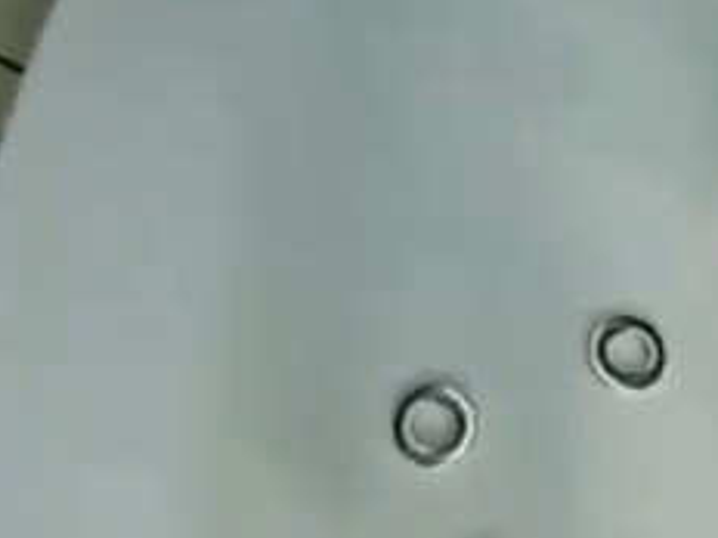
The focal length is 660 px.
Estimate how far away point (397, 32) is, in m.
0.202
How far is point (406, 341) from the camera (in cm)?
16.0
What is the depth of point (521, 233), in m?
0.170
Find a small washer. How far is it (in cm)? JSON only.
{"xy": [437, 415], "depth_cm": 15.3}
